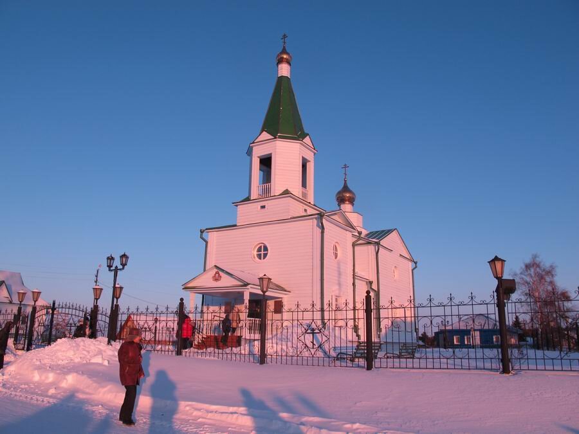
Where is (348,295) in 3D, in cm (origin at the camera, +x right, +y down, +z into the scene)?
(269, 358, 2233)

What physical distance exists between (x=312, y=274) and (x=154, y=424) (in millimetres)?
13843

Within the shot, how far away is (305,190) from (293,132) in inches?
112

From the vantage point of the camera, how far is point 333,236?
22.1 metres

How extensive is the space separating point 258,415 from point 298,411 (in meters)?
0.61

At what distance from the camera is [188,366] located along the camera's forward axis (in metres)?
11.6

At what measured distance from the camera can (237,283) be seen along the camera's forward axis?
19203 millimetres

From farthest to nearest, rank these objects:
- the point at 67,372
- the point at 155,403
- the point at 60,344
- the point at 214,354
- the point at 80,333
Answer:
the point at 80,333, the point at 214,354, the point at 60,344, the point at 67,372, the point at 155,403

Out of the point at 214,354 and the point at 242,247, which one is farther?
the point at 242,247

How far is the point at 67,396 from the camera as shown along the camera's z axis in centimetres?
880

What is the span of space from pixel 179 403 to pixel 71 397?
235 cm

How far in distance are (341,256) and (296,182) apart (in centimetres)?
406

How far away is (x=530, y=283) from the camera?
111 feet

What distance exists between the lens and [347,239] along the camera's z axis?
77.1 ft

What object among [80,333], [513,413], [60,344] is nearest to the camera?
[513,413]

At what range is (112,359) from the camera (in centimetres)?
1230

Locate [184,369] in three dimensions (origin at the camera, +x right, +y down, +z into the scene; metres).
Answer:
(-2.41, 3.49, 11.21)

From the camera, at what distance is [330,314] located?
65.3ft

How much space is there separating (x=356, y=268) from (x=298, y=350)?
10.3m

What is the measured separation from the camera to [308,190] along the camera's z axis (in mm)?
23625

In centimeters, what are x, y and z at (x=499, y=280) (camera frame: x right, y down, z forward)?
(437, 131, 1018)

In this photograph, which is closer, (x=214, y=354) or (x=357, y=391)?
(x=357, y=391)

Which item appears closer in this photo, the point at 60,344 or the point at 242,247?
the point at 60,344
